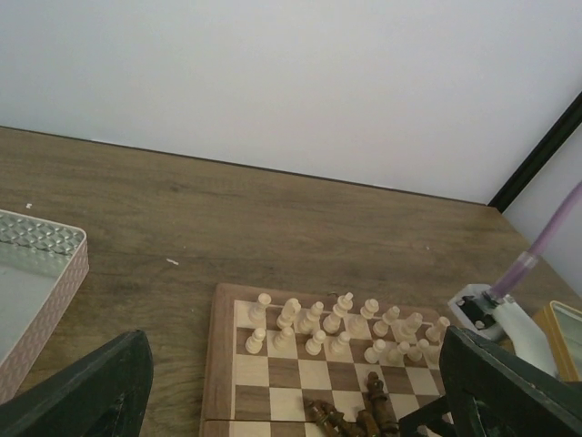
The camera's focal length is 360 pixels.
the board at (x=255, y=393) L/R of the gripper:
left
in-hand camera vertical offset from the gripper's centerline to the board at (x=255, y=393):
down: 19.5 cm
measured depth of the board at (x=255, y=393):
31.0 cm
